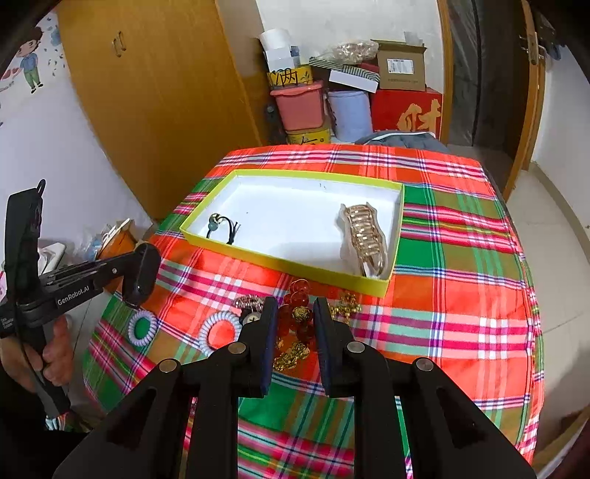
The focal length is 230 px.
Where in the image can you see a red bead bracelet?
(298, 294)

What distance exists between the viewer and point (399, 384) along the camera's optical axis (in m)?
0.062

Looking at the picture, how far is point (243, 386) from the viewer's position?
63mm

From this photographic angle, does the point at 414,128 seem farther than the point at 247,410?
Yes

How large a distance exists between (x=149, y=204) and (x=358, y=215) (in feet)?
4.030

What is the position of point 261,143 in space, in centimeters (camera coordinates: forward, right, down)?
(78.4, -12.2, -39.0)

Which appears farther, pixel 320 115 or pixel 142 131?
pixel 320 115

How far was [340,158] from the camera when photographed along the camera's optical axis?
387 millimetres

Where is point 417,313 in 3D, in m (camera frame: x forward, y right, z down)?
(0.189, 0.119, 0.064)

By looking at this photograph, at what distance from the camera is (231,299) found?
0.244 m

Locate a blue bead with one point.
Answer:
(213, 226)

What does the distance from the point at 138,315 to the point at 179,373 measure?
256mm

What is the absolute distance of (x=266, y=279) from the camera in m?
0.253

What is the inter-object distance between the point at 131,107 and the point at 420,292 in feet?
3.538

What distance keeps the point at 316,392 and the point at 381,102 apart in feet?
3.735

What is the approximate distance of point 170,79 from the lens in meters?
0.548

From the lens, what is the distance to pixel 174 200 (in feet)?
3.385

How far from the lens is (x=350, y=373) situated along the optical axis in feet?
0.222

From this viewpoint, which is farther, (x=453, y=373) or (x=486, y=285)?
(x=486, y=285)
